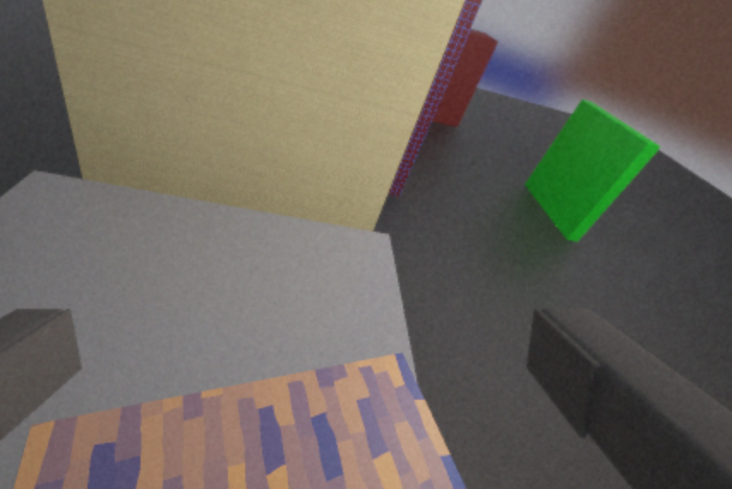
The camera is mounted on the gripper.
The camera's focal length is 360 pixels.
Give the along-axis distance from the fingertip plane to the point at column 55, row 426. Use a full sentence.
Looking down the gripper's axis, the fingertips are behind the point at column 55, row 426 by 0.182m.
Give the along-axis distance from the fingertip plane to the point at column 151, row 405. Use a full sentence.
Looking down the gripper's axis, the fingertips are behind the point at column 151, row 405 by 0.212m.
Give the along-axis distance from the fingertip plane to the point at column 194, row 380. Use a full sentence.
Looking down the gripper's axis, the fingertips are behind the point at column 194, row 380 by 0.242m.
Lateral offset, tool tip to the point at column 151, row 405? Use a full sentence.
The horizontal offset in the image from the tool tip to the point at column 151, row 405 is 0.173m left.
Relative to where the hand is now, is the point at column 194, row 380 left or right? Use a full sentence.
Measured against the claw, the point at column 194, row 380 lies left.
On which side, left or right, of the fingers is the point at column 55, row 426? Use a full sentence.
To bring the tool in line with the point at column 55, row 426, nudge it left.
